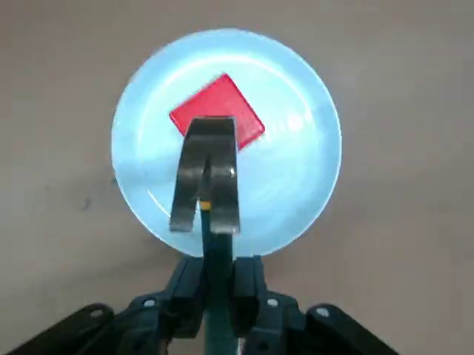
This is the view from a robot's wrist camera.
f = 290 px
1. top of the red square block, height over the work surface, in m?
0.039 m
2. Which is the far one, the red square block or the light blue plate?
The light blue plate
